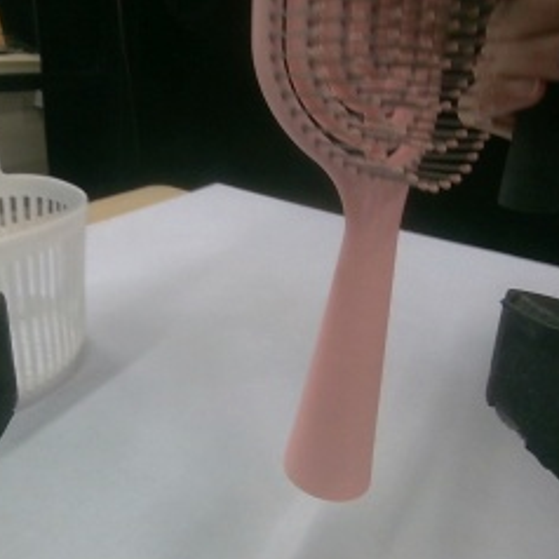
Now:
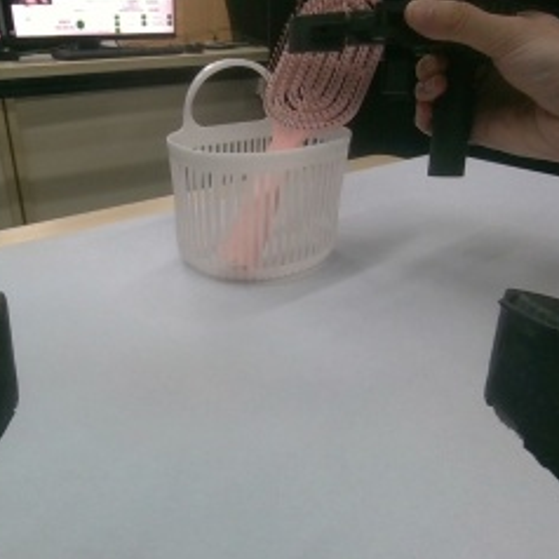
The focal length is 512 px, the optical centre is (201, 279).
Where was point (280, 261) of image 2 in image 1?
hidden
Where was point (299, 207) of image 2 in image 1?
[16, 313]
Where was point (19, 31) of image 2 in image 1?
out of view
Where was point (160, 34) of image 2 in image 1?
out of view
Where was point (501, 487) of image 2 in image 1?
out of view
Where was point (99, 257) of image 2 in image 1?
out of view
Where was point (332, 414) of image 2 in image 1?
out of view
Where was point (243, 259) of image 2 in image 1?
out of view
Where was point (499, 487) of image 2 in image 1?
out of view
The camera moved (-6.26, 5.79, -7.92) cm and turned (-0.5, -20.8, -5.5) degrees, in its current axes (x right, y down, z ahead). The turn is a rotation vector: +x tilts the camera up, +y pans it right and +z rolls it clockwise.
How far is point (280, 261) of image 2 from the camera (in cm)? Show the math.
Same point in image 1: hidden, so can't triangulate
Depth by eye ≈ 35.4 cm
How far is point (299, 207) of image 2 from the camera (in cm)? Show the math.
Same point in image 1: (16, 313)
Lens distortion: small
Without the rotation = (16, 313) rotated by (0.5, 20.8, 5.5) degrees = (207, 298)
Parallax in x = 207 - 299 = -92 px
Pixels from centre = 207 - 201 = 6 px
Depth = (focal length × move right - pixels from centre × move ahead) / parallax = (512 × (-6.26) - 6 × (-7.92)) / (-92) = (-3205.12 - (-47.52)) / (-92) = -3157.6 / (-92) = 34.3 cm
